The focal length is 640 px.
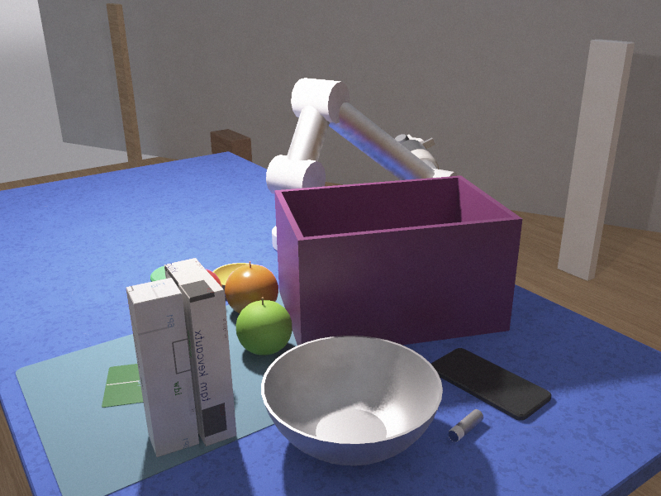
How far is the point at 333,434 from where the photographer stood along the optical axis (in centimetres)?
70.2

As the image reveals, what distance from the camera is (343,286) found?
2.687 feet

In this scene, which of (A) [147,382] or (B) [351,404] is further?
(B) [351,404]

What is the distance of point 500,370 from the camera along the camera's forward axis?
80.5 cm

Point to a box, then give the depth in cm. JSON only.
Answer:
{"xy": [164, 364], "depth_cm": 64.1}

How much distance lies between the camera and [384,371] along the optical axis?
757mm

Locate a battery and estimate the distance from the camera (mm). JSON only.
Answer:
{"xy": [465, 425], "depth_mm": 702}

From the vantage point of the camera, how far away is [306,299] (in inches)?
32.07

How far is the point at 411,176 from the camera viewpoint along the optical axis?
4.014 feet

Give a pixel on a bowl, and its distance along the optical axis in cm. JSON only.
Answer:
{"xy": [351, 398], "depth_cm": 75.5}

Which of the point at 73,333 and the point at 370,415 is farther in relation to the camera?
the point at 73,333

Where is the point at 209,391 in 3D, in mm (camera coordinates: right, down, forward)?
(-127, 150, 668)

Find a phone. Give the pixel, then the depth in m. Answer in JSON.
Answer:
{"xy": [492, 383], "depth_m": 0.780}

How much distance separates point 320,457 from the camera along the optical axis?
626 millimetres

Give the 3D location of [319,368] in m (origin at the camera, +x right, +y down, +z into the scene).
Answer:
(-0.013, 0.143, 0.761)

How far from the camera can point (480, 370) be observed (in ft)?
2.64

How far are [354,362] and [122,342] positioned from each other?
0.34 m

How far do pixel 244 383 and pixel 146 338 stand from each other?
0.675 ft

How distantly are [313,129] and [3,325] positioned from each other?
1.921ft

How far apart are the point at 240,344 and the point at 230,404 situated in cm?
19.7

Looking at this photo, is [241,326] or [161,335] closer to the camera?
[161,335]
